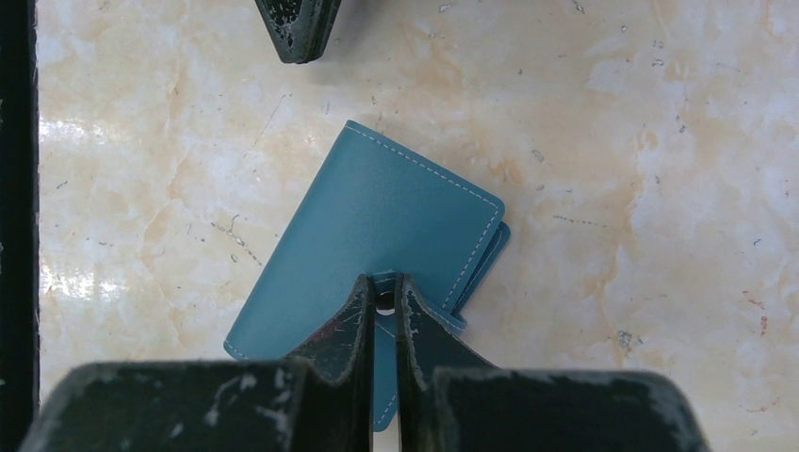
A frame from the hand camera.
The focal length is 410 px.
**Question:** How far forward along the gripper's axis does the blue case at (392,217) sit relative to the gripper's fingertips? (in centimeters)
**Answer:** 1.9 centimetres

